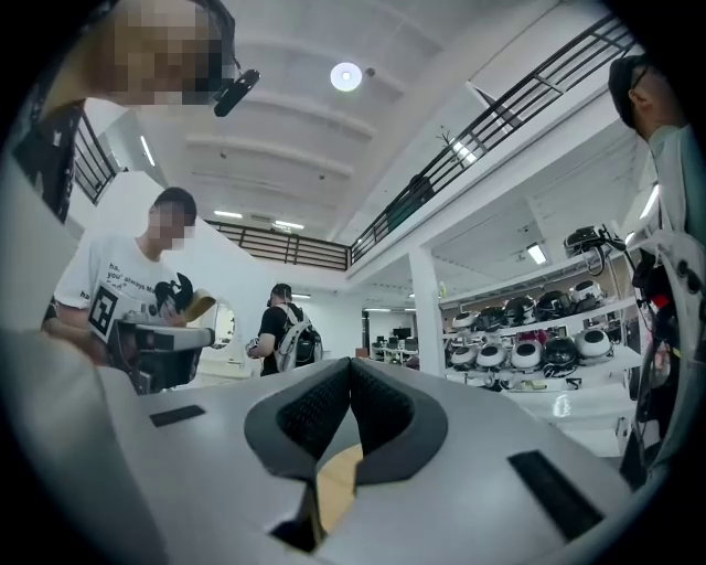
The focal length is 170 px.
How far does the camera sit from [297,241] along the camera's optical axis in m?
4.11

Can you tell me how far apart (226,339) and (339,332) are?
3.52 metres

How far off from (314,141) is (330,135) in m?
0.49

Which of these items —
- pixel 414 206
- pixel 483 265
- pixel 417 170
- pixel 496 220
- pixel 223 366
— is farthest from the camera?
pixel 417 170

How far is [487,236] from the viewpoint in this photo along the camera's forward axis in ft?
7.27

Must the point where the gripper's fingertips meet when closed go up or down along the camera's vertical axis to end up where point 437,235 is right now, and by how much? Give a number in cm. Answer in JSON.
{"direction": "up", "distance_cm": 60.6}

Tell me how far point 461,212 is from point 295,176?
17.068 ft

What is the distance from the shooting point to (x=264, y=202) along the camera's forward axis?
18.602 feet

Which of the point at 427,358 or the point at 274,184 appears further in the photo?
the point at 274,184

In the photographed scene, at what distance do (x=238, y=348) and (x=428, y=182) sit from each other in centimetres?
361.1

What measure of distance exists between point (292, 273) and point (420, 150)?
4923 millimetres

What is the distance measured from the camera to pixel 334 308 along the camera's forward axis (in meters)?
5.01

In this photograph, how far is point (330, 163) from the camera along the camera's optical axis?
445.9 cm

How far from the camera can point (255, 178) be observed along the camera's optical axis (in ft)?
15.22

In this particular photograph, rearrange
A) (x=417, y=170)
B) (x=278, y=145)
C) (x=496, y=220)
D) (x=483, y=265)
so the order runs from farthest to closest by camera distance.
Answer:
1. (x=417, y=170)
2. (x=278, y=145)
3. (x=483, y=265)
4. (x=496, y=220)

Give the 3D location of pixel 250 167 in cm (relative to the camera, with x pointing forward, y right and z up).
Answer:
(423.6, -330.9, 361.7)

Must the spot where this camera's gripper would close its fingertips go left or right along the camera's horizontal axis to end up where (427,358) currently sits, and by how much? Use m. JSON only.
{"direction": "right", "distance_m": 0.919}

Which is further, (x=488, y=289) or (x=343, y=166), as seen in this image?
(x=343, y=166)

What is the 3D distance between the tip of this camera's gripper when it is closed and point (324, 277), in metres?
4.03

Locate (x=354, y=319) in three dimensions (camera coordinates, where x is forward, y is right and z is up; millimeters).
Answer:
(5212, 14, -1260)

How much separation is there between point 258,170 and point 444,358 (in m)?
6.69

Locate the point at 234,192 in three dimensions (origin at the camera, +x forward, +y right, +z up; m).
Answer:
(5.031, -4.485, 3.274)

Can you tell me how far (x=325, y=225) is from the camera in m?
7.10

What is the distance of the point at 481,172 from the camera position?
126.5 centimetres

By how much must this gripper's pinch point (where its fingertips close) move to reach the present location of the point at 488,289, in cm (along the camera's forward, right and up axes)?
(130.2, 135.0, -4.5)

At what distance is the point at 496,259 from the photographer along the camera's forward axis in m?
2.90

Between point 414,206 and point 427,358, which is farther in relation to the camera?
point 414,206
